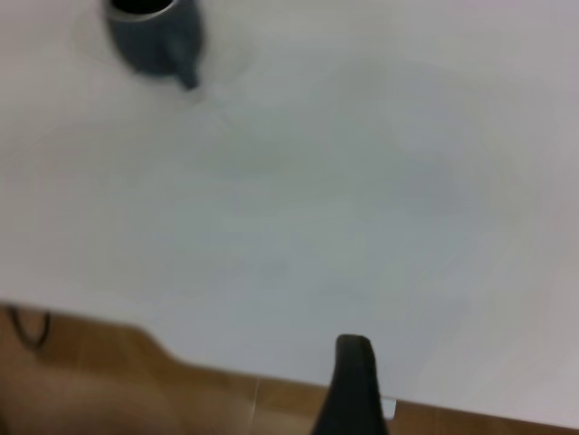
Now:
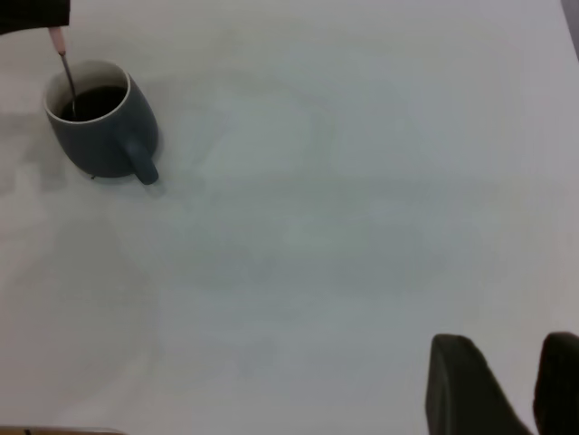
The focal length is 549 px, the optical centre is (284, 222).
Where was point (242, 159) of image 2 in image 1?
[285, 73]
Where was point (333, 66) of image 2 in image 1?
out of view
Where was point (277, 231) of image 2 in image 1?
[310, 152]
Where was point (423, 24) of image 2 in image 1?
out of view
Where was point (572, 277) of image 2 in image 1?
out of view
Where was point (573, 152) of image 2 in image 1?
out of view
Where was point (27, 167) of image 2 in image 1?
[73, 52]
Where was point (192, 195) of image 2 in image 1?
[231, 104]
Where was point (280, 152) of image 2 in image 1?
[324, 71]
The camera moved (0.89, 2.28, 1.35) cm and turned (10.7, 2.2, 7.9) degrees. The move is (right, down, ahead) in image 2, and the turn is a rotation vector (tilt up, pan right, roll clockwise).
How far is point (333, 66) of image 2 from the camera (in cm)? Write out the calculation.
In image 1: out of view, so can't triangulate
Depth by eye ≈ 64.4 cm
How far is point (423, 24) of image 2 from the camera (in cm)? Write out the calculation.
In image 1: out of view, so can't triangulate
Depth by eye ≈ 67.7 cm
